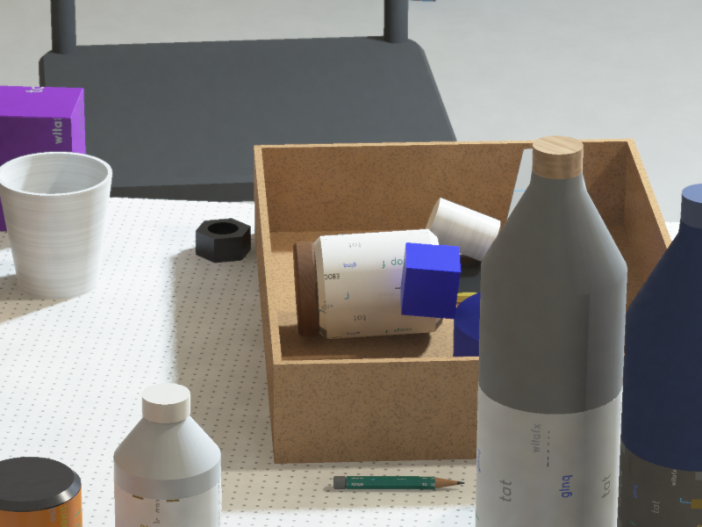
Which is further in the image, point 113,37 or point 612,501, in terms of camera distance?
point 113,37

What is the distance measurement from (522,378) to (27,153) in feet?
2.399

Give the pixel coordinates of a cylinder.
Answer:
(462,228)

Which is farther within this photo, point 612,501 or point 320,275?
point 320,275

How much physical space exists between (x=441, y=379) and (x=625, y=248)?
15.54 inches

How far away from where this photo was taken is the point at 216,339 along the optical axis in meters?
2.442

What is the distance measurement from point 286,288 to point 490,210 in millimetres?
200

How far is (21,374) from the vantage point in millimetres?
2386

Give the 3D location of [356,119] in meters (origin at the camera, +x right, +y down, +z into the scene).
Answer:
(0.006, -0.155, 3.567)

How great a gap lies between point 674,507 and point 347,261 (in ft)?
1.730

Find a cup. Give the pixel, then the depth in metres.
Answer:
[55, 220], 2.470 metres

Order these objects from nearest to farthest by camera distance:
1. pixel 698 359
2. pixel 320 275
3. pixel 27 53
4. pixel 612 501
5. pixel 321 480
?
pixel 698 359
pixel 612 501
pixel 321 480
pixel 320 275
pixel 27 53

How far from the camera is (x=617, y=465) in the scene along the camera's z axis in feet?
6.658

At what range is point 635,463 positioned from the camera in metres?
1.934

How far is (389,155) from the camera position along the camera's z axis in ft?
8.525

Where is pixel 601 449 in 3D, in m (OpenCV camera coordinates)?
(0.152, 0.113, 2.004)

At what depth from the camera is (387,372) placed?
2237mm

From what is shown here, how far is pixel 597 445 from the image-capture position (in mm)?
2000

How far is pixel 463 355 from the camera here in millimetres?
2341
